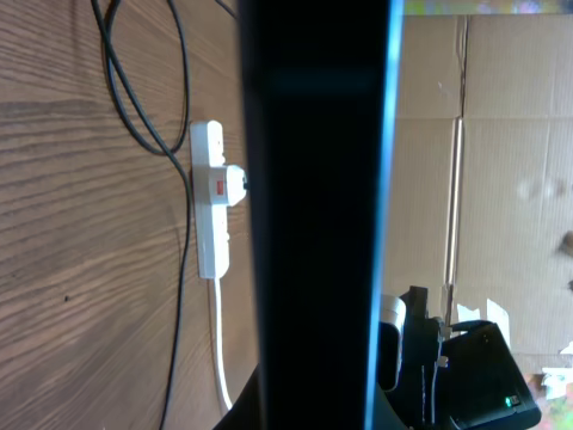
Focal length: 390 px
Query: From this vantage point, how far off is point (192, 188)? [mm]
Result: About 491 mm
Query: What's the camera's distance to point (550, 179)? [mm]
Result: About 806 mm
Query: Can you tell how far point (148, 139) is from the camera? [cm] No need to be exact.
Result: About 39 cm
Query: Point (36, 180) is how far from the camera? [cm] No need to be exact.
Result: About 26 cm
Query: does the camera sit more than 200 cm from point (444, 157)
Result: No
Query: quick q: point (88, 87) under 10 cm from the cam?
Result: No
